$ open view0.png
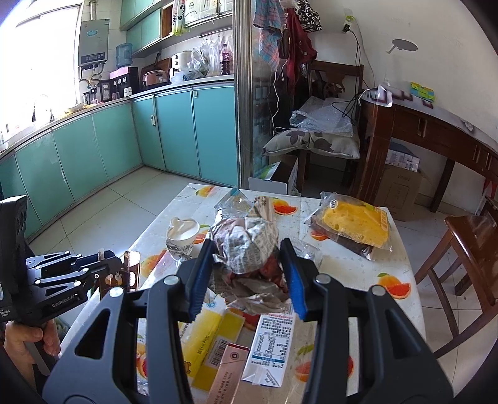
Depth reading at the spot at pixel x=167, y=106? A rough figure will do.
It's roughly 1.23 m from the lens.
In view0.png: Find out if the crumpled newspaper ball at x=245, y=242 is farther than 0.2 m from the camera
No
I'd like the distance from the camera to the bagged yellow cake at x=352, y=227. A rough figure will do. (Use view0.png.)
Estimated at 0.28 m.
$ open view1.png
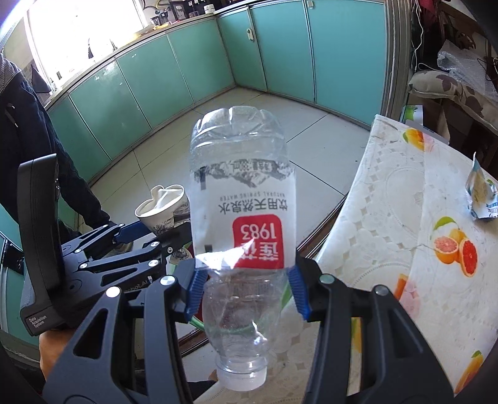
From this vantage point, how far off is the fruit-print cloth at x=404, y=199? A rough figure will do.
0.14 m.
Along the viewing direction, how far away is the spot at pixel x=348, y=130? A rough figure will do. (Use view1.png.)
It's 0.87 m away.
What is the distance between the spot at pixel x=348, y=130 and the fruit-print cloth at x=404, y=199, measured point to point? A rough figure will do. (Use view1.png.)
It comes to 0.89 m.
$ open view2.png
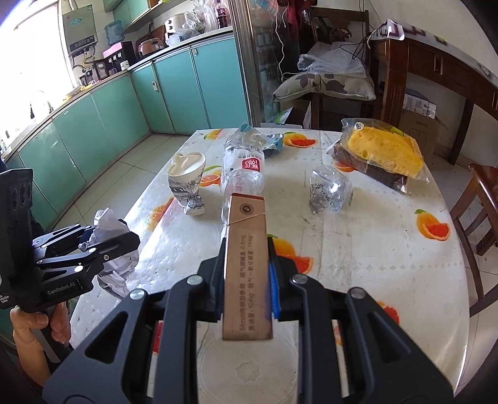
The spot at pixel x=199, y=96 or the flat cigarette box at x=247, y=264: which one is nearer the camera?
The flat cigarette box at x=247, y=264, by the look of it.
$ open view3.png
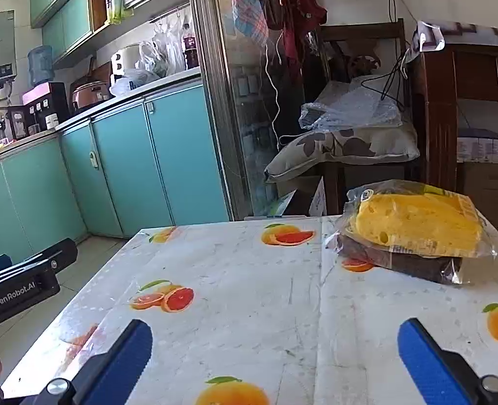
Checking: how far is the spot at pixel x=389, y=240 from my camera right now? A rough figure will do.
I'd estimate 0.25 m.
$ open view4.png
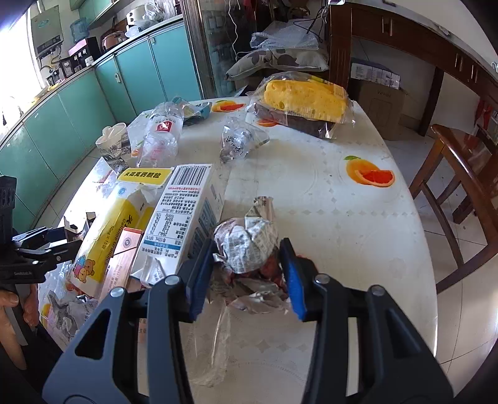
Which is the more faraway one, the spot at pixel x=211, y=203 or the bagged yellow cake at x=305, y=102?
The bagged yellow cake at x=305, y=102 lies farther out.
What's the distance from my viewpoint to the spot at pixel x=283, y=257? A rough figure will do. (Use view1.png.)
Roughly 0.08 m.
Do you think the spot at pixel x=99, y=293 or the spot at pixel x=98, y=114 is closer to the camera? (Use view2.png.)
The spot at pixel x=99, y=293, it seems.
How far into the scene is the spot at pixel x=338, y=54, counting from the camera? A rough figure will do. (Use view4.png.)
Depth: 0.37 m.
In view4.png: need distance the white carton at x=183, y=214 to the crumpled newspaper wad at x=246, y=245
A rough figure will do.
It comes to 0.06 m.
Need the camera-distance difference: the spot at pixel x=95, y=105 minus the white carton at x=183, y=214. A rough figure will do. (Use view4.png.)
1.08 m behind.
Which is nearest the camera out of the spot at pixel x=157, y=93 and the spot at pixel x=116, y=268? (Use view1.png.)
The spot at pixel x=116, y=268, it seems.
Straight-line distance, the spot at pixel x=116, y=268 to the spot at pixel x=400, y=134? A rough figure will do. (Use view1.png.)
approx 0.34 m
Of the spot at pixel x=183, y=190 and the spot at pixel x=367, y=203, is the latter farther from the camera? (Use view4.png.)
Yes
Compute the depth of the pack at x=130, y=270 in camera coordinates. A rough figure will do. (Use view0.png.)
Looks like 0.18 m.
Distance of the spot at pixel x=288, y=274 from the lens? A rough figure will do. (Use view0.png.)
The depth is 0.09 m.
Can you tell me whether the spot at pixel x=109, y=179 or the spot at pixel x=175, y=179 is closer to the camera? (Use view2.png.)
Should be the spot at pixel x=175, y=179.
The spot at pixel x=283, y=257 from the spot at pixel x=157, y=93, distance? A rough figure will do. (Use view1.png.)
Best guess: 1.50 m.
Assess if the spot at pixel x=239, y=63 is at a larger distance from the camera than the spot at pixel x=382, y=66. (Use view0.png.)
No
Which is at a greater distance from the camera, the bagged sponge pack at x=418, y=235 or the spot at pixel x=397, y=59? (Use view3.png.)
That's the spot at pixel x=397, y=59.
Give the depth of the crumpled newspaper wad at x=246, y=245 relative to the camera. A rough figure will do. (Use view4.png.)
The crumpled newspaper wad at x=246, y=245 sits about 0.10 m away.
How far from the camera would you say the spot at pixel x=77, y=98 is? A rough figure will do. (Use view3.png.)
I'd say 1.63 m.
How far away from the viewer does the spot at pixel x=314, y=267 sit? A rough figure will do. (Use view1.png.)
0.09 m from the camera.
